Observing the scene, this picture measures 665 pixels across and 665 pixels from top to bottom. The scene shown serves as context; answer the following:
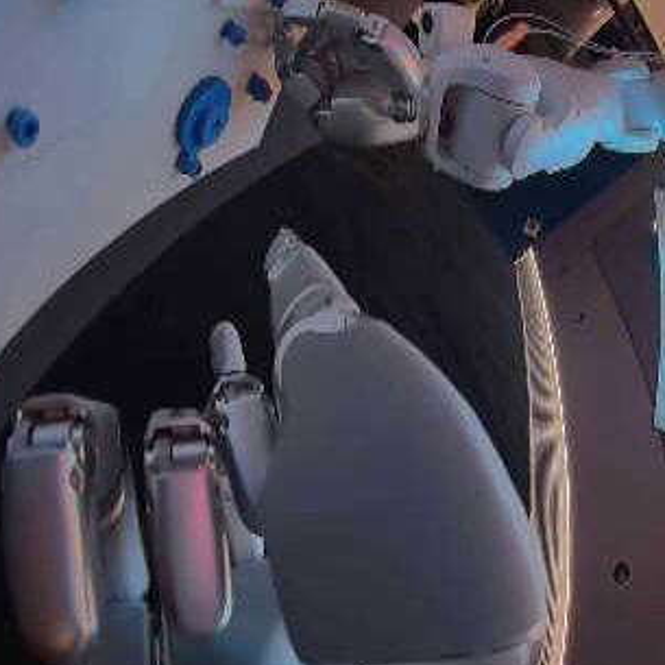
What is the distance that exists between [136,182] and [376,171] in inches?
60.25

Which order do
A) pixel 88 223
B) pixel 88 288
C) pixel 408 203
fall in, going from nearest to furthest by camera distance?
pixel 88 223 → pixel 88 288 → pixel 408 203

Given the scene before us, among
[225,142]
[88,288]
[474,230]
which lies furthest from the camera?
[474,230]

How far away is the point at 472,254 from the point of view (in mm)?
1938

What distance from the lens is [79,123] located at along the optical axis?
4.67 inches

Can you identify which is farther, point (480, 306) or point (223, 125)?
point (480, 306)

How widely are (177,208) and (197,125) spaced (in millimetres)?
130

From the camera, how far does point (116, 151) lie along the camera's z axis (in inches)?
6.47

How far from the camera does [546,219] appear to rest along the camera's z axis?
2.382 meters

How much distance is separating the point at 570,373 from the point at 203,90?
2.172m

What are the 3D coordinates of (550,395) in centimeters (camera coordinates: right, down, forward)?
(139.9, 27.6, 158.5)

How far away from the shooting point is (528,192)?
2.348 m

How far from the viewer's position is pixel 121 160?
174mm

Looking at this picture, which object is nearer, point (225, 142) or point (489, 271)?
point (225, 142)

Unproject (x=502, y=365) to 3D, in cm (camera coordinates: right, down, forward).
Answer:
(100.0, 12.9, 157.9)

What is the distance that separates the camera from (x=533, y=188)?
2.305 m

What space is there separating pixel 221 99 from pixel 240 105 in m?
0.072

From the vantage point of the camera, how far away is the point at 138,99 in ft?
0.501

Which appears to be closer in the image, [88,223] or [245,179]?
[88,223]

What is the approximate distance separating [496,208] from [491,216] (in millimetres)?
86

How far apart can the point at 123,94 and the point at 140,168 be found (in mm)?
70

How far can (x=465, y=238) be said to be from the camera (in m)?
1.990

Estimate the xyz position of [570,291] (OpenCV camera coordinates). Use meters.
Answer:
(1.868, -0.319, 1.916)
